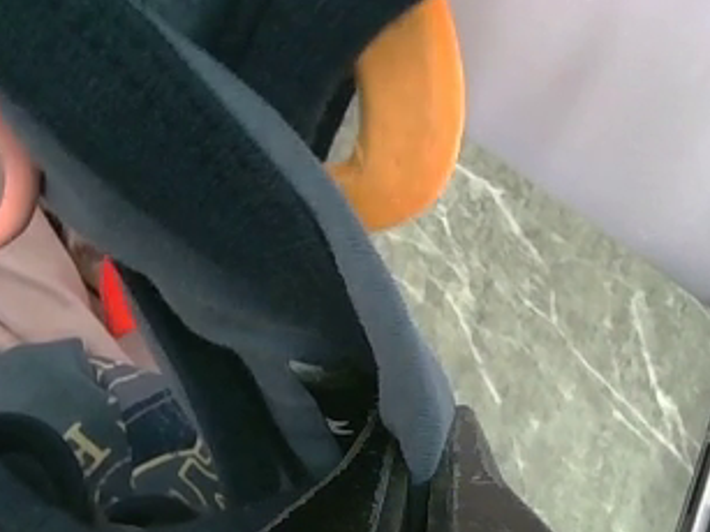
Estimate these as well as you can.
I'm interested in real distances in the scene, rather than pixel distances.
Pixel (567, 431) and pixel (426, 35) sit about 492 mm from each other.
Pixel (560, 144) lies at a distance from pixel (657, 297) of about 137 mm.
The z-distance from the camera to pixel (567, 431) is 561 mm.
